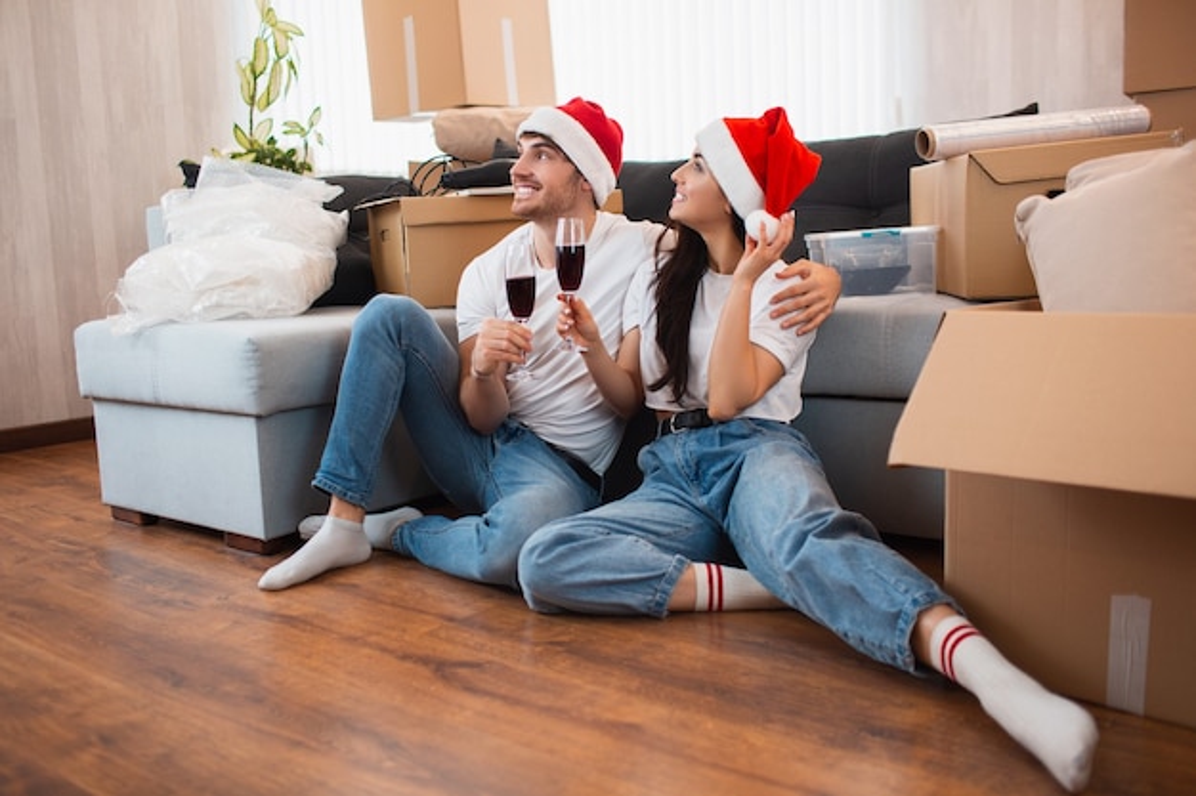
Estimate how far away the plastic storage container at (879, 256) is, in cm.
232.0
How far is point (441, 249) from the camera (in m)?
2.57
